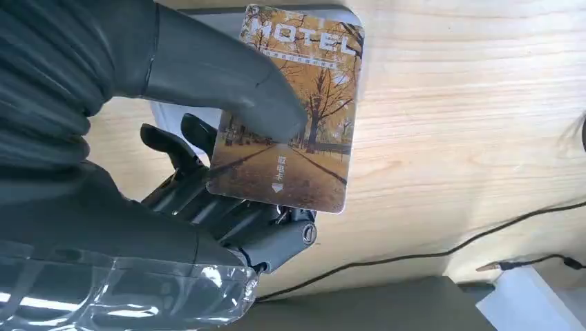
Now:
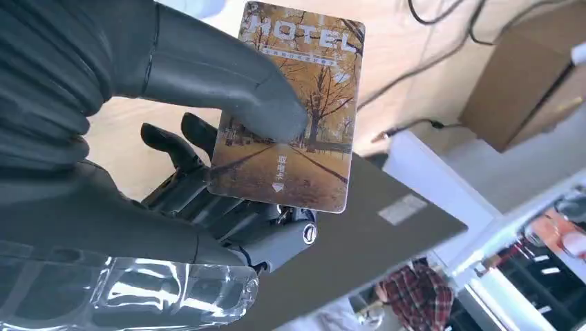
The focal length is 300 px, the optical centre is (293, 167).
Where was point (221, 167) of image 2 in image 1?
moved
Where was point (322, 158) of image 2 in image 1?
moved
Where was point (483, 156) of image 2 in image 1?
out of view
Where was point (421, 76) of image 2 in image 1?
[566, 212]
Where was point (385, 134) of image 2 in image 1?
[497, 264]
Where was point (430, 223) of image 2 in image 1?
out of view
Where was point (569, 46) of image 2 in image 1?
out of view
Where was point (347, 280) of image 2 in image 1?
out of view
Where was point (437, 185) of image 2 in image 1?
out of view
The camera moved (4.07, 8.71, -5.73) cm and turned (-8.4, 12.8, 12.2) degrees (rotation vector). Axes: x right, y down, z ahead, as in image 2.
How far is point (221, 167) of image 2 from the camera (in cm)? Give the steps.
Same point in image 1: it moved, so can't triangulate
Estimated depth ≈ 12.0 cm
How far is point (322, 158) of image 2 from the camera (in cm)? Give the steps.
Same point in image 1: it moved, so can't triangulate
Estimated depth ≈ 12.2 cm
